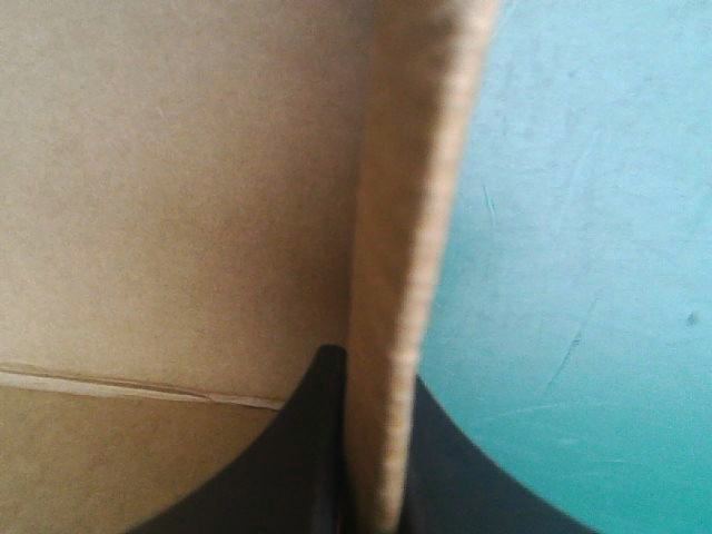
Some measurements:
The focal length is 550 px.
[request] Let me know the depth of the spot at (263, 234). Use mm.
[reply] ~164 mm.
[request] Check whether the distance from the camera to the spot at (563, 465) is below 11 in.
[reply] Yes.
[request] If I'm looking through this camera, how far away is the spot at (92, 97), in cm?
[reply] ~15.2 cm.
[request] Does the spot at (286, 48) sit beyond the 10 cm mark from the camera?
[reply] Yes.
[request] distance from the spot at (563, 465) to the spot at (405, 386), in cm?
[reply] ~12.0 cm.
